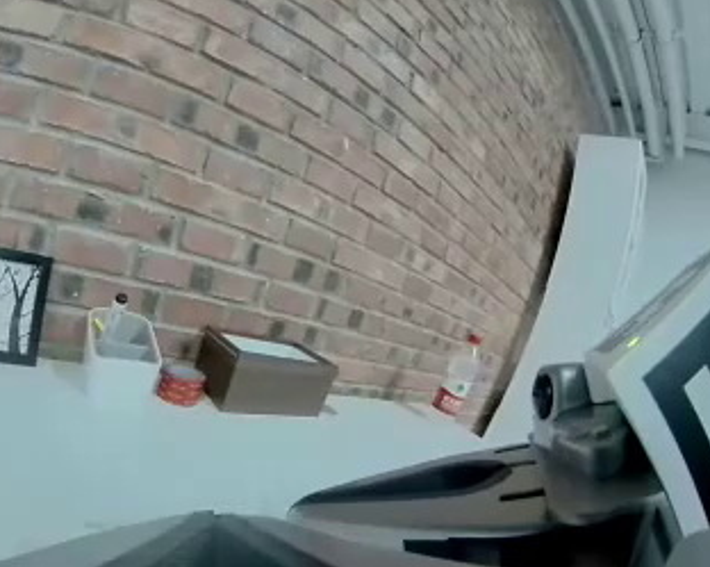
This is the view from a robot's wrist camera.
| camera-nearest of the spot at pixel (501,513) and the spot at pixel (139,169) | spot at pixel (501,513) |
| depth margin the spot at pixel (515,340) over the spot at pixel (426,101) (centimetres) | 69.0 |
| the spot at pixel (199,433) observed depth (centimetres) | 35.3 |
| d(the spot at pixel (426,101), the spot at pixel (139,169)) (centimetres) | 64.8 |
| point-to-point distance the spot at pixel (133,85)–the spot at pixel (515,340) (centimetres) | 154.2 |
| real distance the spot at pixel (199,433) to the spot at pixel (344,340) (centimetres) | 44.2 |
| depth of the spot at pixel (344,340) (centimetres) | 76.2 |
